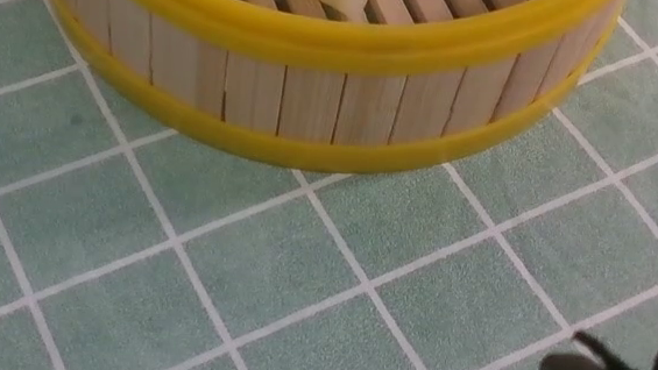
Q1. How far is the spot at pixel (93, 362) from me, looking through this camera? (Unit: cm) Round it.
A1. 31 cm

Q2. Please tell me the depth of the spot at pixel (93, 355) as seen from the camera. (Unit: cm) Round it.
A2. 31 cm

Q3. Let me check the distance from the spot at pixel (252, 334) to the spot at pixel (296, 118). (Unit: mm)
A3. 69 mm

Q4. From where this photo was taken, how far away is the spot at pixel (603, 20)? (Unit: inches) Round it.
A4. 14 in

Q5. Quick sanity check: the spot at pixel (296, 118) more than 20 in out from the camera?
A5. No

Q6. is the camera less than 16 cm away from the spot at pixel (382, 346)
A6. No

